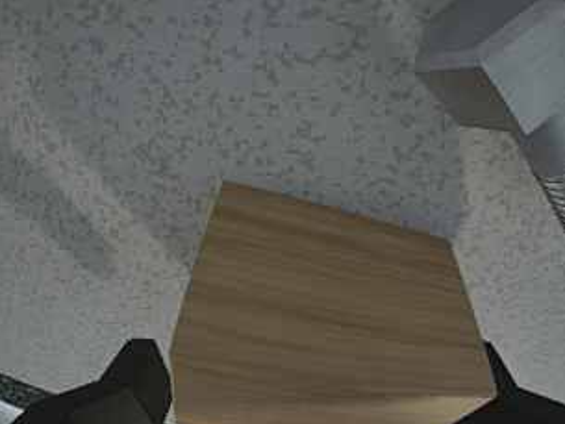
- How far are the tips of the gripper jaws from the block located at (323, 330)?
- 47 millimeters
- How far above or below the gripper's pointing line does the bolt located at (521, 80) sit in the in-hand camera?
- 78 millimeters up
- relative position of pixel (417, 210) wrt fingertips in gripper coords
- 28 millimeters right; 46 millimeters up; 9 millimeters forward
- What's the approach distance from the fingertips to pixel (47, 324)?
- 19 millimeters
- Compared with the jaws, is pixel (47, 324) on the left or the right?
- left
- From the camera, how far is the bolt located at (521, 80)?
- 36 millimeters
